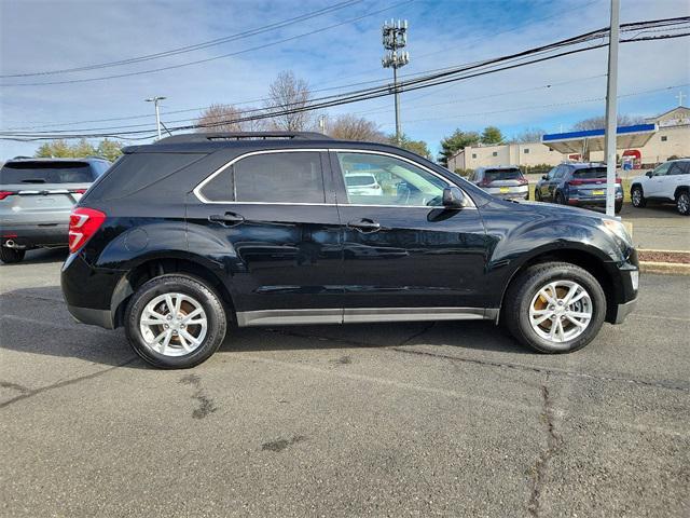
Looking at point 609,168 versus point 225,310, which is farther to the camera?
point 609,168

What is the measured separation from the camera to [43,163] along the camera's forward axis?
7969mm

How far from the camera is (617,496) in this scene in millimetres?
2176

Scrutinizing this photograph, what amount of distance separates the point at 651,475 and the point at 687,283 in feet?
16.7

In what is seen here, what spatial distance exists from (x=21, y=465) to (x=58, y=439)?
265mm

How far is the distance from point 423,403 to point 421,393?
0.46 feet

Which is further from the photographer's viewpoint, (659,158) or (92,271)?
(659,158)

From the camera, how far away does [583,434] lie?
8.82ft

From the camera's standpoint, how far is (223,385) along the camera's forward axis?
344cm

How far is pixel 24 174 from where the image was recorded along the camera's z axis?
792 centimetres

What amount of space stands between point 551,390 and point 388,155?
2.15 metres

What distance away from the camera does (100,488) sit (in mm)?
2312

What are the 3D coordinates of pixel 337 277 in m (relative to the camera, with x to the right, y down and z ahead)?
(-0.06, 0.15, 3.70)

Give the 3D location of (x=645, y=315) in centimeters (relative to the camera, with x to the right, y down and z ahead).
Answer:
(317, 60, 488)

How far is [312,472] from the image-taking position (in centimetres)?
241

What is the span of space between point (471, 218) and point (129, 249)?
8.87 feet

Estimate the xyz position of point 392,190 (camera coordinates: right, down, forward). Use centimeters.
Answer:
(39, -56, 379)

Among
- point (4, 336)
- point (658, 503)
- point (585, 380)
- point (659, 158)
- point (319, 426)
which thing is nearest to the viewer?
point (658, 503)

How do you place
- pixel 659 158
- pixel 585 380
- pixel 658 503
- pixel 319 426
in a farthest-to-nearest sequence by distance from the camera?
pixel 659 158 > pixel 585 380 > pixel 319 426 > pixel 658 503

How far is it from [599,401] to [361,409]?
1574mm

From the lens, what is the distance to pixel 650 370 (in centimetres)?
351

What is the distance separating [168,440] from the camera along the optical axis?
8.95 feet
